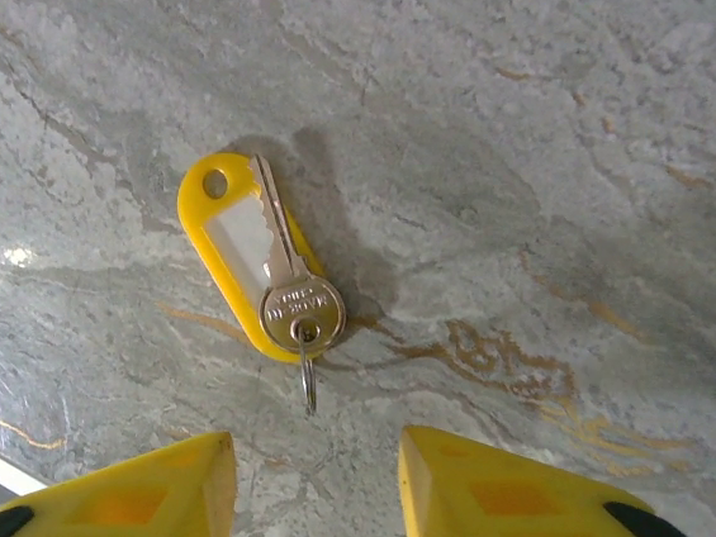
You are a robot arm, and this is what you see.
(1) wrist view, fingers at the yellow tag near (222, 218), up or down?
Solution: Looks like up.
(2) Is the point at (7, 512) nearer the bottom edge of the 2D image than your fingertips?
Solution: Yes.
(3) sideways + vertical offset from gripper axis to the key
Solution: I'd say 0.3 cm left and 1.8 cm up.
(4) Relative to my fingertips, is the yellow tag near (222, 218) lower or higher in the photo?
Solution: The yellow tag near (222, 218) is higher in the photo.
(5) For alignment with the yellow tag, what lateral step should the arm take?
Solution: Best guess: 2.1 cm left.
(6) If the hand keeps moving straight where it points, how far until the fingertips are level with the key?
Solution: Roughly 2.1 cm ahead of the tips.
